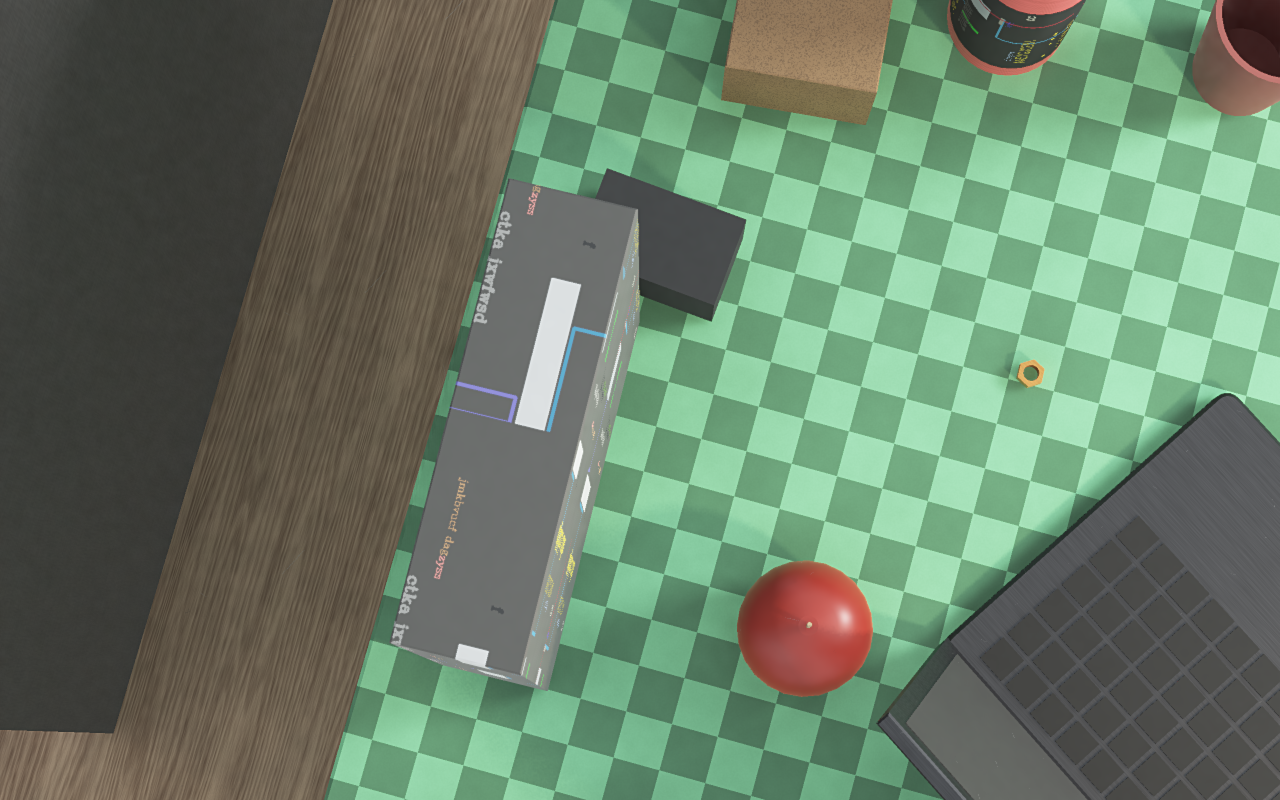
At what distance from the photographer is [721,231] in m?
1.367

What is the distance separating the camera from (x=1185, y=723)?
1.376 metres

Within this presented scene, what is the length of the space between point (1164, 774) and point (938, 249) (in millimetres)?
297

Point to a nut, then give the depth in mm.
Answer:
(1036, 367), 1406 mm

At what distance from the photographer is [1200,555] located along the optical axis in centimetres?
138.7

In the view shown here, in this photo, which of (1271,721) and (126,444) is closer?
(1271,721)

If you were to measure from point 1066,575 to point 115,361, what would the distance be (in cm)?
83.3

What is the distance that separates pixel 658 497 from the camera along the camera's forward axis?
1.403 meters

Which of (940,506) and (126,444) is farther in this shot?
(126,444)

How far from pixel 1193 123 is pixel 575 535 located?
418 mm

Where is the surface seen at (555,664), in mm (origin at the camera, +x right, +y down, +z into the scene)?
(-44, 137, 1392)

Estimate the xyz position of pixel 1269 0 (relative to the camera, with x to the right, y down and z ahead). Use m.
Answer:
(0.327, -0.207, 1.390)

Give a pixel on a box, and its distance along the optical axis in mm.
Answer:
(525, 438), 1109 mm

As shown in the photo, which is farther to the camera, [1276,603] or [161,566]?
[161,566]

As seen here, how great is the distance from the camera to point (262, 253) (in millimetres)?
2365

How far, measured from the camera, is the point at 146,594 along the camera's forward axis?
228.9 cm

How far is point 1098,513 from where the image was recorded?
1.390 meters

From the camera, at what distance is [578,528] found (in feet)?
4.231

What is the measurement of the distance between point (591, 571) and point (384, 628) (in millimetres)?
112
